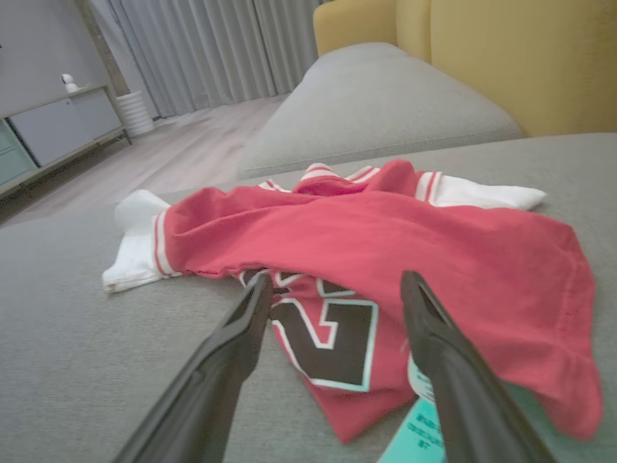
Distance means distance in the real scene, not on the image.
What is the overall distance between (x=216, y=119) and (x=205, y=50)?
98.5 centimetres

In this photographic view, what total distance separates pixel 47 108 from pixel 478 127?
8.792 feet

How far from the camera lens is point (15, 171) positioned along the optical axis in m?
1.961

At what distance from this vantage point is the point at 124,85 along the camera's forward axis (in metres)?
3.170

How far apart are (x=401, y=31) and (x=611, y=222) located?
2.281 meters

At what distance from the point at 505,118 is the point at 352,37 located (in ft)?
7.584

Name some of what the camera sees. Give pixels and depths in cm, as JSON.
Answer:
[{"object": "black number", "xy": [331, 334], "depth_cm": 15.1}]

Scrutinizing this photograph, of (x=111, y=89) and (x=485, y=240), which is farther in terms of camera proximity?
(x=111, y=89)

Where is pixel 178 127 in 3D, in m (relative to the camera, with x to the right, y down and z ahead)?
(-1.221, -0.977, 3.170)

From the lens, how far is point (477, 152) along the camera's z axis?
357 millimetres

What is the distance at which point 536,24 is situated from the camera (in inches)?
20.11

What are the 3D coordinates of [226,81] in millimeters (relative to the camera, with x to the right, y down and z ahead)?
(-892, -1641, 3673)

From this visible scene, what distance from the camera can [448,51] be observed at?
1.069 m

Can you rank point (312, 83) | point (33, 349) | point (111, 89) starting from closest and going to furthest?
point (33, 349)
point (312, 83)
point (111, 89)

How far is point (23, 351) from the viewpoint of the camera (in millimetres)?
229

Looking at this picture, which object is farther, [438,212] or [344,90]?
[344,90]

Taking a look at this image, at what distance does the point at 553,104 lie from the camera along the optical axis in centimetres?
49.1

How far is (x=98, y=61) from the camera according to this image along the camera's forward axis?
304.1 centimetres
